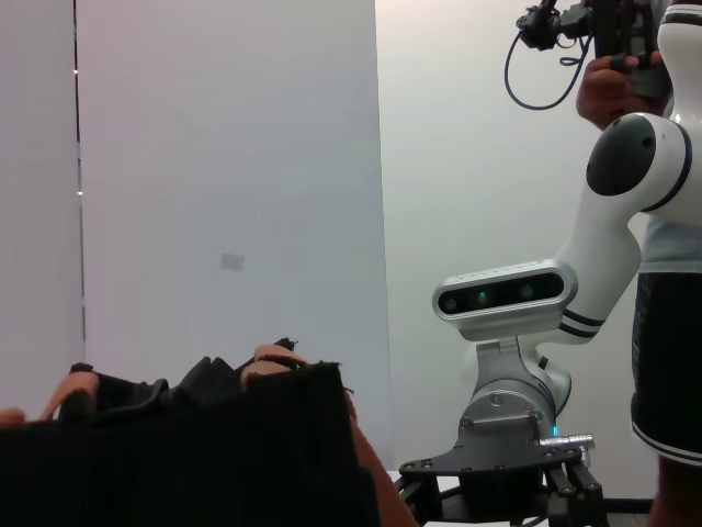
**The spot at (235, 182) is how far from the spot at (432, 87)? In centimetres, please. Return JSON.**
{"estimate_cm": 130.0}

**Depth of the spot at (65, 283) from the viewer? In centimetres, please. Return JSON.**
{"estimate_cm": 81.3}

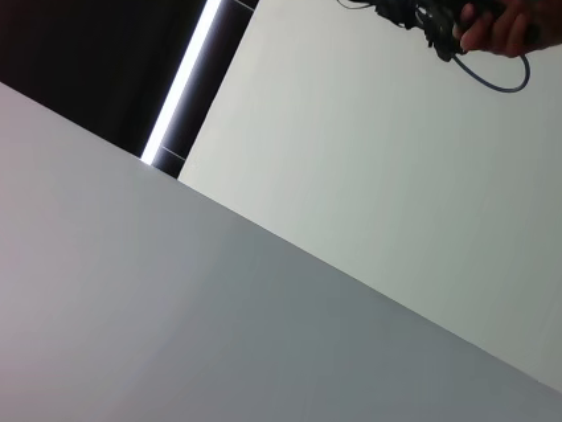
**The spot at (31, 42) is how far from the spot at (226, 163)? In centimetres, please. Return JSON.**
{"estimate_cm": 105.2}

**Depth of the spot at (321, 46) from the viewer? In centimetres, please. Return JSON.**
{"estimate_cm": 216.9}

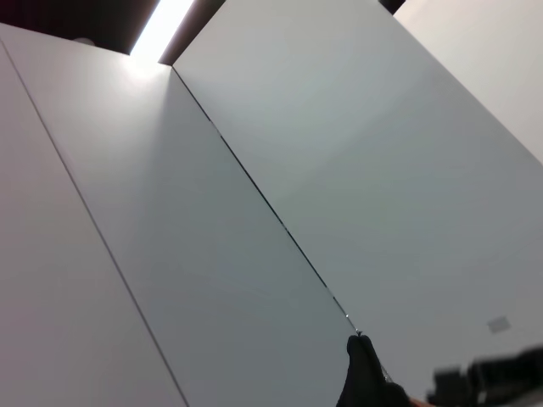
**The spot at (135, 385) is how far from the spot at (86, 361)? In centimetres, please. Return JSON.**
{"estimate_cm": 5.6}

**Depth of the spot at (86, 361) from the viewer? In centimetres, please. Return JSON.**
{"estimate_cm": 52.2}

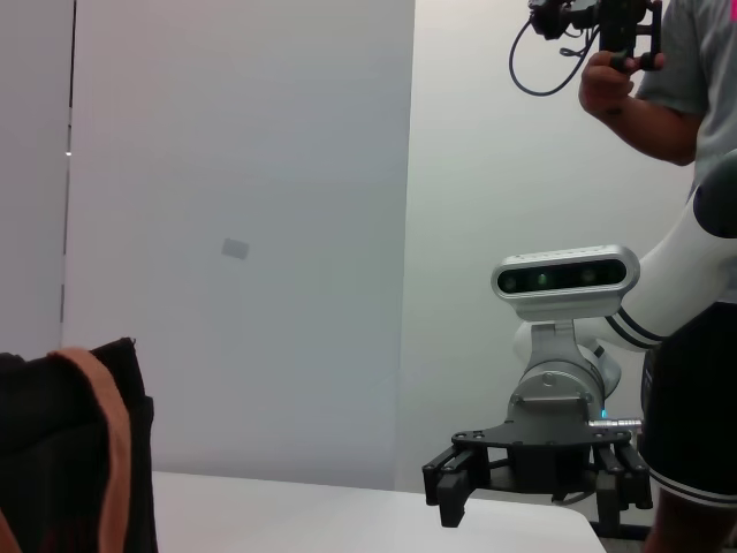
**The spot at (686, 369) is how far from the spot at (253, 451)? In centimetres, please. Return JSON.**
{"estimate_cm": 65.7}

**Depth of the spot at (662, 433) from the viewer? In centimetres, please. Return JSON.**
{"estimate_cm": 107.2}

